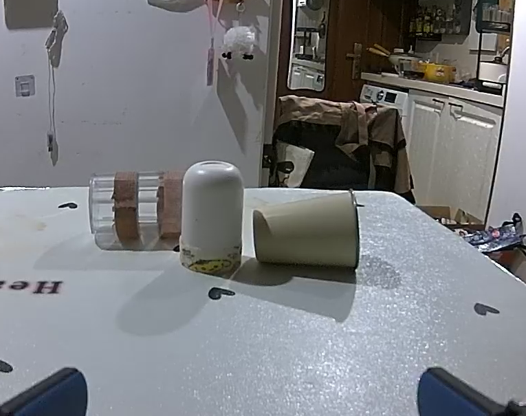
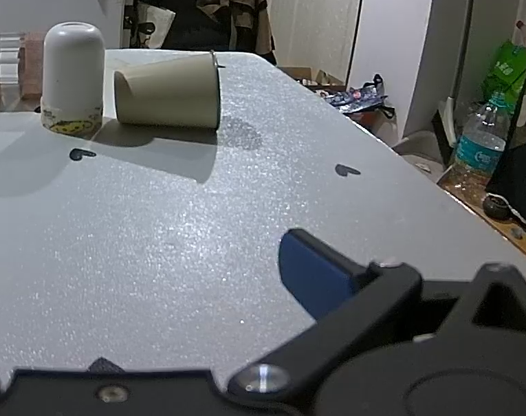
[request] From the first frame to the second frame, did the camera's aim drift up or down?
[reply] down
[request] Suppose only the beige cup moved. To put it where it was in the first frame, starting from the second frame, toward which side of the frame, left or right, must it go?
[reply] right
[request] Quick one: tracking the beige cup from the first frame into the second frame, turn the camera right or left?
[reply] left
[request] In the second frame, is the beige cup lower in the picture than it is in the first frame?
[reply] no
